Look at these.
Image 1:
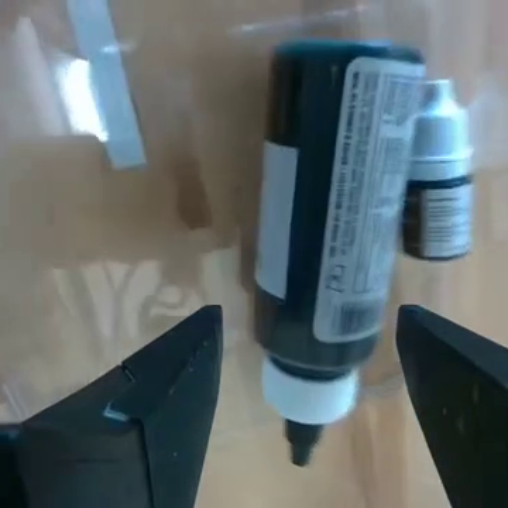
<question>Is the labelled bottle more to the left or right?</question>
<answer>right</answer>
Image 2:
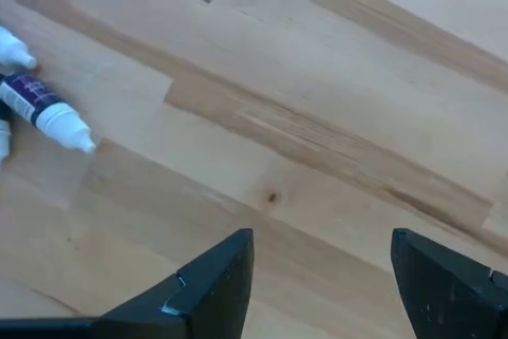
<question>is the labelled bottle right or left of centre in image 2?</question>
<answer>left</answer>
